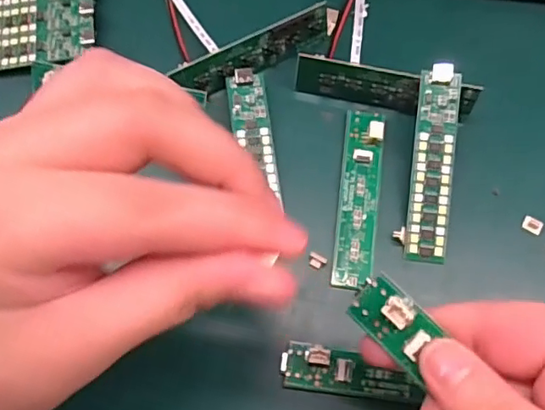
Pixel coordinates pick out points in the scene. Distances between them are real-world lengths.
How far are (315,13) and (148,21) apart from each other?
85 mm

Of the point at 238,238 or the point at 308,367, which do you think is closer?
the point at 238,238

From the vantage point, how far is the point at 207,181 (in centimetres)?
13.8

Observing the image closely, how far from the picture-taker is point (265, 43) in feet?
0.850

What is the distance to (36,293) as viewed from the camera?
0.409 feet

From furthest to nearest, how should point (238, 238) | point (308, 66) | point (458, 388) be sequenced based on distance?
1. point (308, 66)
2. point (458, 388)
3. point (238, 238)

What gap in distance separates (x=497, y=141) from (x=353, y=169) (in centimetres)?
7.3

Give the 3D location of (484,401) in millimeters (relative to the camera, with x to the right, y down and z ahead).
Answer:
(56, 52, 146)

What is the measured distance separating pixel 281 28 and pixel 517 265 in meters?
0.149

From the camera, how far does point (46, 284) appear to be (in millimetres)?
125

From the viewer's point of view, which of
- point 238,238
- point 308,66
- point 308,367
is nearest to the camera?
point 238,238

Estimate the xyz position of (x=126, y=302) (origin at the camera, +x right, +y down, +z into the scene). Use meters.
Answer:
(-0.035, 0.023, 0.132)

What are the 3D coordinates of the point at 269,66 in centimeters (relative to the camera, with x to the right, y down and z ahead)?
(-0.2, -6.8, 27.2)

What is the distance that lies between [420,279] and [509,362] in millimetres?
86

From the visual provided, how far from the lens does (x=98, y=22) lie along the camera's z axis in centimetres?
26.7

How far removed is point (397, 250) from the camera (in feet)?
0.796

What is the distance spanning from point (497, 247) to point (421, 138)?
58 mm

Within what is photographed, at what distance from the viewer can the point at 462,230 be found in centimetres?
24.5

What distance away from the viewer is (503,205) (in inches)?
9.88

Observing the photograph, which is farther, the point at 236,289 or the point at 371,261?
the point at 371,261

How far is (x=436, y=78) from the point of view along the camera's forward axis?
9.54 inches
